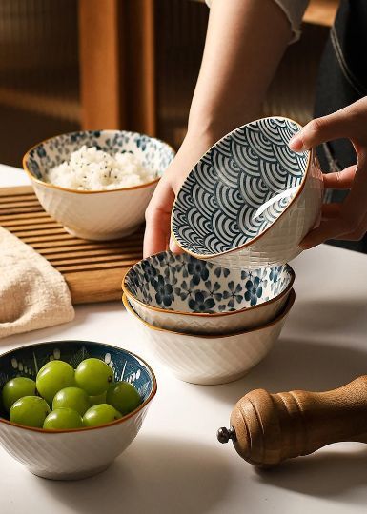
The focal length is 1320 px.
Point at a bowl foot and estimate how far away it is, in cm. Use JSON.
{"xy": [70, 475], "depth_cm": 79.1}
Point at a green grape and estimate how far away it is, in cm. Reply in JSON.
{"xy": [54, 379], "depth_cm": 79.9}
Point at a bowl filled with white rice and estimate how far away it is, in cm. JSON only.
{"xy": [97, 180], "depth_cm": 111.5}
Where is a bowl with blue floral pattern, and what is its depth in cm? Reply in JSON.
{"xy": [204, 293], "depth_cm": 97.6}
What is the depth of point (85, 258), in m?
1.090
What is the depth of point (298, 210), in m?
0.847
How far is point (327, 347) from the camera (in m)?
0.945
